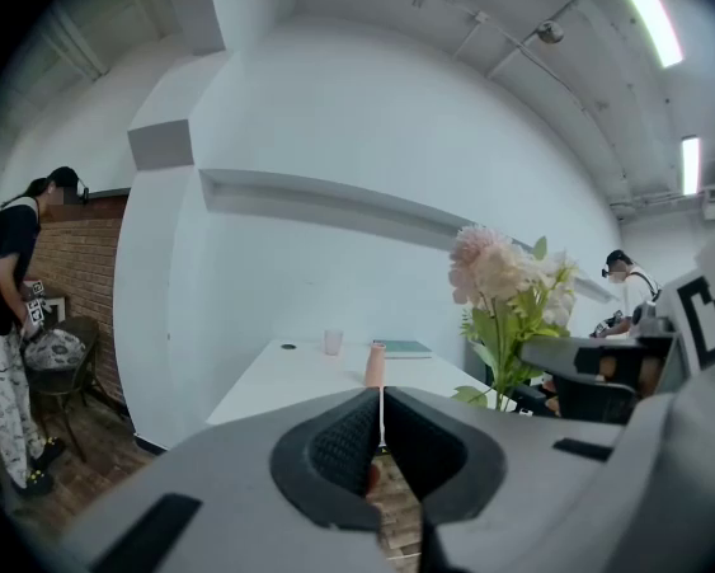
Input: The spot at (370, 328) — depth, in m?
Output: Somewhere near 0.960 meters.
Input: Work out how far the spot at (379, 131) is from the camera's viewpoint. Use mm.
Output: Roughly 793 millimeters from the viewpoint.
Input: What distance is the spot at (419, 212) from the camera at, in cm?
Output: 93.9 centimeters or so.
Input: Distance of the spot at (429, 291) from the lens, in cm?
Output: It's roughly 101.4 centimeters from the lens.
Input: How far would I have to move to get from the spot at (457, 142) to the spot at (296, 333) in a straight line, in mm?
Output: Somewhere around 1380 millimeters.
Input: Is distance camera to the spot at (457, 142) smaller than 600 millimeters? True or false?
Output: False.
